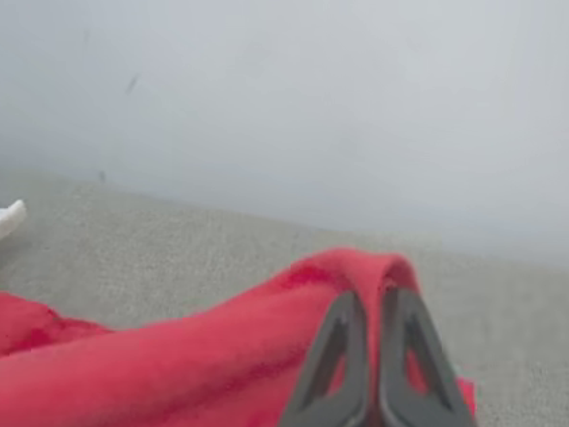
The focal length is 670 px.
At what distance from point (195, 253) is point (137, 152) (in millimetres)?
197

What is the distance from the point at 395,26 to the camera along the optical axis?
506 millimetres

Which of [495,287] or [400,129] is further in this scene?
[400,129]

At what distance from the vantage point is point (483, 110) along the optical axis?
524 mm

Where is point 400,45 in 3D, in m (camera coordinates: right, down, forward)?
(0.090, -0.129, 0.512)

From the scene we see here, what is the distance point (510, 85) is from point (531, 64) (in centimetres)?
2.3

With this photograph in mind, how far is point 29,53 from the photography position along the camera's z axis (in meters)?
0.575

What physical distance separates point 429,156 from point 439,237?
81 mm

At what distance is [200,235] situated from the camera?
17.84 inches

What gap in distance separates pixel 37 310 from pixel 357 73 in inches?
11.68

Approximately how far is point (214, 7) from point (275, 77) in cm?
6.6

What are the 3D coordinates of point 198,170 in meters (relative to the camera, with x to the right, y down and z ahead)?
(-0.072, -0.036, 0.604)

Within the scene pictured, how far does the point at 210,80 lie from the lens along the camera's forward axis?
559mm

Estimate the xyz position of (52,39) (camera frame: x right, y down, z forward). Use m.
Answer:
(-0.176, -0.133, 0.567)

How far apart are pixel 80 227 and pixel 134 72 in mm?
174

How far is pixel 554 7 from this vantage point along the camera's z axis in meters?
0.476

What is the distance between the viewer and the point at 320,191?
0.591m

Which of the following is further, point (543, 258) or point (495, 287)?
point (543, 258)

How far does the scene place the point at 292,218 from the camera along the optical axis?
610 mm

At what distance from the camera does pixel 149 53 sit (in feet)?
1.826
